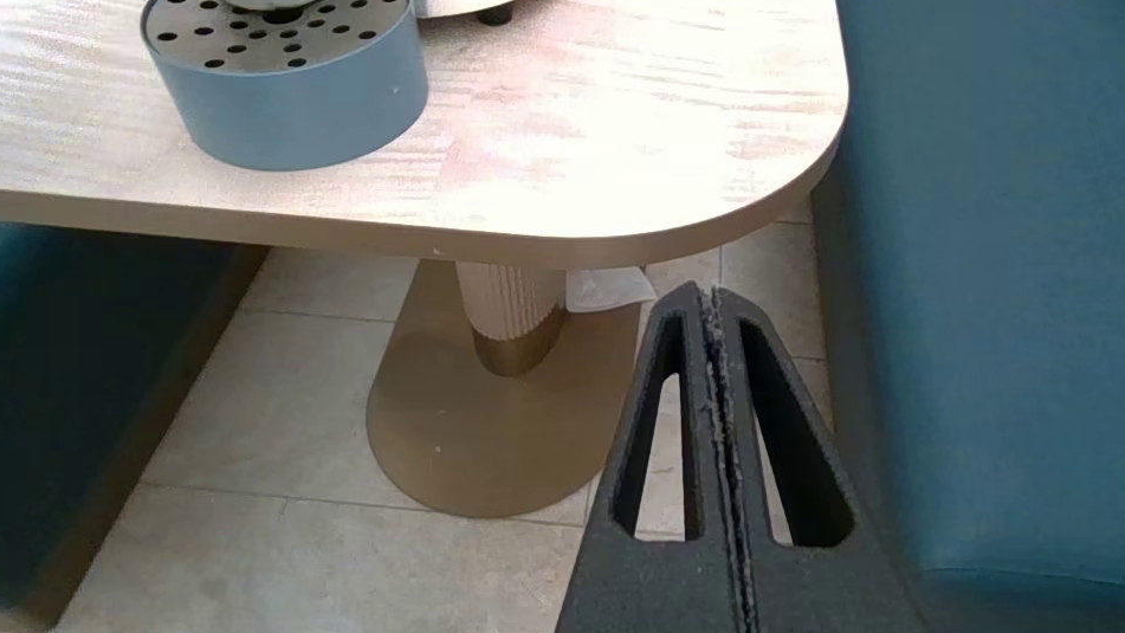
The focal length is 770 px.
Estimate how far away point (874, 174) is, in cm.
84.7
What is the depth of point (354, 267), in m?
1.285
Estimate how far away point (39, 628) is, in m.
0.895
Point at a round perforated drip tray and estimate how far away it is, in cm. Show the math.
Pixel: (219, 37)
Opposite edges: (144, 32), (407, 0)
Apparent size = √((407 - 144)² + (32 - 0)²) = 265 px
Real size ≈ 11.7 cm
Depth = focal length · real size / apparent size = 770 · 11.7 / 265 = 34.0 cm
